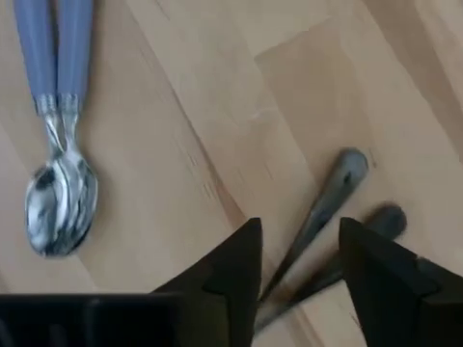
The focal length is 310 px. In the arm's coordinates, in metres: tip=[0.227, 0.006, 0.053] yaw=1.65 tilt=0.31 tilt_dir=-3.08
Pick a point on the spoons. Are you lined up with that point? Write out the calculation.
Spoons: pixel (60, 197)
Spot straight below the gripper: (295, 202)
Offset right in the image ≈ -0.119 m
Offset up in the image ≈ 0.004 m
Image right, in the arm's axes = (cos(yaw), sin(yaw)) = (cos(1.65), sin(1.65)) = (-0.079, 0.997)
Image up, in the arm's axes = (-sin(yaw), cos(yaw)) = (-0.997, -0.079)
Move = offset right · image right + offset up · image up = -0.119 · (-0.079, 0.997) + 0.004 · (-0.997, -0.079) = (0.005, -0.119) m
New position = tip + move = (0.227, 0.006) + (0.005, -0.119) = (0.232, -0.113) m
Length of the move = √(0.005² + (-0.119)²) = 0.119 m
Lined up (within 0.02 m)? 0.119 ≥ 0.02, so no
